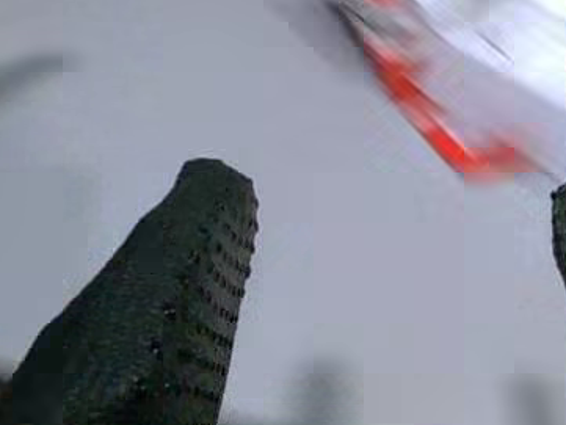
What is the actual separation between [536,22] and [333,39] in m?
0.127

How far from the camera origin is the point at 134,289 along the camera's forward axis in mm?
71

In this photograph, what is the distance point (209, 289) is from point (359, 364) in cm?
10.8

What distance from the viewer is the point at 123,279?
72 millimetres

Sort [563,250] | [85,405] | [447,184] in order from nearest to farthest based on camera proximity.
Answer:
[85,405]
[563,250]
[447,184]

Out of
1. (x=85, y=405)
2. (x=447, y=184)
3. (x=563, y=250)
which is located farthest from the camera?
(x=447, y=184)

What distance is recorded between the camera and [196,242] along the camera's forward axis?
0.256 ft

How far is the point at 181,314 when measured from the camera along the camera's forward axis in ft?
0.232

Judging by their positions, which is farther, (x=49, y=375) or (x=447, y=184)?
(x=447, y=184)

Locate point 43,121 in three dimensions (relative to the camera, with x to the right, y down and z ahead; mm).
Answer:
(-83, -32, 231)

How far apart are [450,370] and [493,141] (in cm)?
11.8

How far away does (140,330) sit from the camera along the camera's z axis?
0.067 meters

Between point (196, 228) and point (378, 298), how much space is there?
0.123 m

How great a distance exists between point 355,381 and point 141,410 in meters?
0.119

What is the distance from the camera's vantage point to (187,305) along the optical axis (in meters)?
0.072

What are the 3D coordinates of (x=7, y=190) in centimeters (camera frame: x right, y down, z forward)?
(-8.4, -0.7, 20.7)

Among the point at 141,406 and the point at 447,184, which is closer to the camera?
the point at 141,406

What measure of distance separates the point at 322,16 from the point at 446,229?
0.141 meters

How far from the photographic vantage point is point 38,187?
0.688ft

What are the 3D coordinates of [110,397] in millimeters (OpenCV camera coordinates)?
(-15, 16, 61)

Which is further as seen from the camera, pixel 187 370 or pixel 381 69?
pixel 381 69

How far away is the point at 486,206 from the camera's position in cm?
23.4

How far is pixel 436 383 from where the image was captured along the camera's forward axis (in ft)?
0.580
